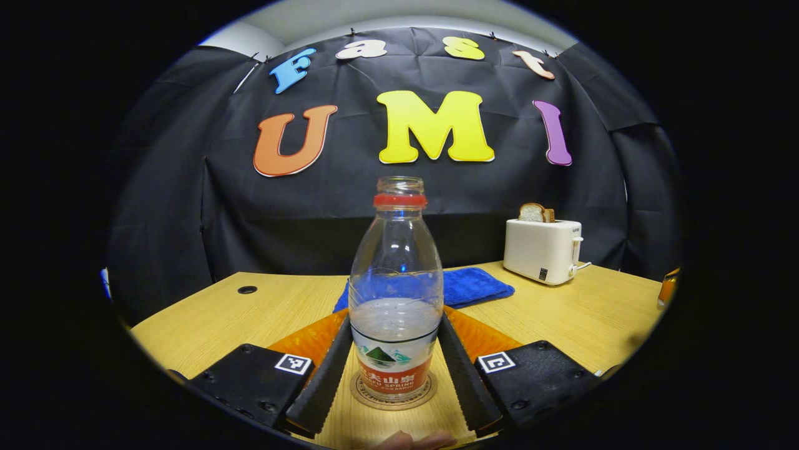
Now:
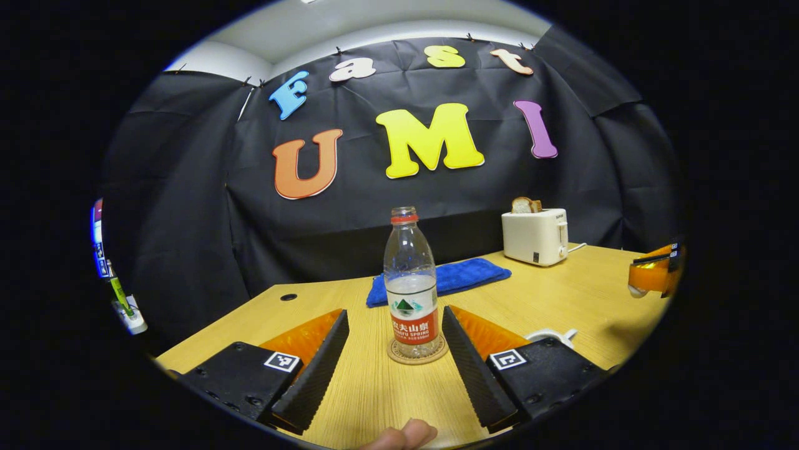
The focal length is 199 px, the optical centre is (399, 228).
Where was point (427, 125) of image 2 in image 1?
[434, 110]
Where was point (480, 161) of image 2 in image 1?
[490, 157]
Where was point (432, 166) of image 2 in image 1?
[433, 155]
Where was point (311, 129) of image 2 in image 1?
[304, 104]
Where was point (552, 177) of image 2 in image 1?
[562, 187]
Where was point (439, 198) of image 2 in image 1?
[437, 192]
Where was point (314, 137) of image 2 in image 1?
[306, 112]
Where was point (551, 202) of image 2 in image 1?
[560, 214]
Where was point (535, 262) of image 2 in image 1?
[541, 280]
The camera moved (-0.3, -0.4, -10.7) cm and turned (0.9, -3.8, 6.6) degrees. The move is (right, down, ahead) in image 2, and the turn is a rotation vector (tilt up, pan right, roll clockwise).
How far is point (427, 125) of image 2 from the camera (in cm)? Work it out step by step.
Match in image 1: (434, 110)
Lens distortion: too large to triangulate
Estimated depth: about 62.3 cm
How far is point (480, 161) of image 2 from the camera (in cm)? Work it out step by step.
Match in image 1: (490, 157)
Lens distortion: too large to triangulate
Estimated depth: about 61.9 cm
